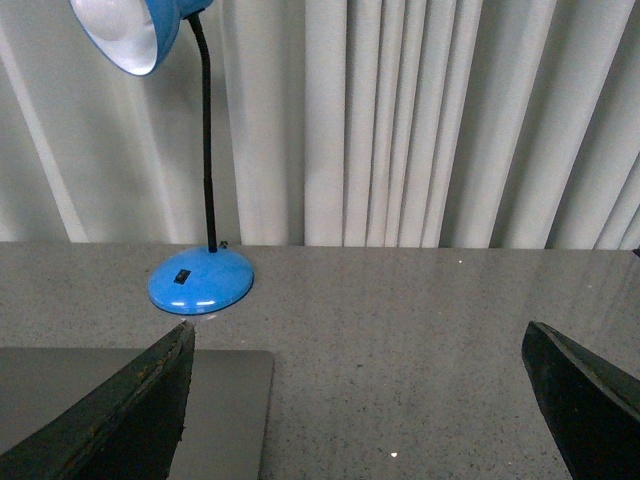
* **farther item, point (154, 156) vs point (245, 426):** Point (154, 156).
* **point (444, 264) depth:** 58.7 cm.
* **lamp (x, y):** (201, 281)
